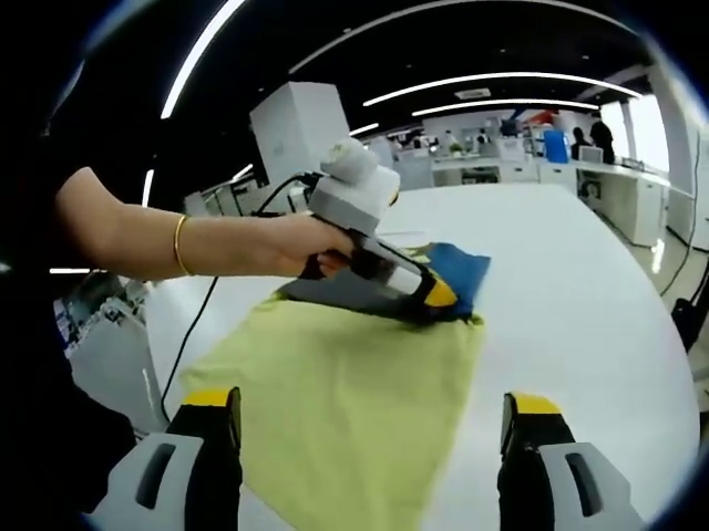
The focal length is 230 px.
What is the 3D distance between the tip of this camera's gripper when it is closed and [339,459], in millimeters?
81

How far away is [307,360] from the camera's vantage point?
247 mm

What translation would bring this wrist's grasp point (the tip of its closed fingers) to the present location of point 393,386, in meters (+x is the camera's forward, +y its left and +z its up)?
(0.062, -0.012, -0.032)

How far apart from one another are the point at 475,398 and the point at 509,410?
8.4cm

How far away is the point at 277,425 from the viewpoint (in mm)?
176

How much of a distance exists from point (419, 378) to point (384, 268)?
0.102 meters

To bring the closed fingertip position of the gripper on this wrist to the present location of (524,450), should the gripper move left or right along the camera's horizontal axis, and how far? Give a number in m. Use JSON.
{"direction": "right", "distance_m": 0.041}

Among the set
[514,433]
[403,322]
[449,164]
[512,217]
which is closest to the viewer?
[514,433]

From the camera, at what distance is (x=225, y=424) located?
66mm

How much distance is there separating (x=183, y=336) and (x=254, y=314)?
8.06 inches

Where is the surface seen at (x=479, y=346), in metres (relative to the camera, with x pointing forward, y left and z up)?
(0.198, -0.106, -0.058)

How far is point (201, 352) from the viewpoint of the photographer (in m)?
0.313

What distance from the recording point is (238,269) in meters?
0.185

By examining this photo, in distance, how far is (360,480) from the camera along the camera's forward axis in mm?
120

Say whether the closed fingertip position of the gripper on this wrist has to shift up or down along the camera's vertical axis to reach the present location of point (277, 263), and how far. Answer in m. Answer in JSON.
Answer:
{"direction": "up", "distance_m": 0.074}

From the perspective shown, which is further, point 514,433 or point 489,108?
point 489,108

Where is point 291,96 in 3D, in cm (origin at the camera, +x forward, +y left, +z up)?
(219.3, 96.6, 243.4)

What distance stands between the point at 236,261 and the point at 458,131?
6.764 m

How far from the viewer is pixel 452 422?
14.4 centimetres

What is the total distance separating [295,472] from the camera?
0.132 metres

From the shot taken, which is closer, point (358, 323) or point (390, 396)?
point (390, 396)

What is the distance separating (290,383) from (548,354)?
0.254 metres

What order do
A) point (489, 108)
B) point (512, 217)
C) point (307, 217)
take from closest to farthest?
1. point (307, 217)
2. point (512, 217)
3. point (489, 108)

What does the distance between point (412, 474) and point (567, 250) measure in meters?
0.390

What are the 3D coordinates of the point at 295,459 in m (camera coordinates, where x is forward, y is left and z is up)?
(0.143, 0.057, -0.139)

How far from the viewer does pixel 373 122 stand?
506.8cm

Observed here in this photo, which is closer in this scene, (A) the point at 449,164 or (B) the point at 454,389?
(B) the point at 454,389
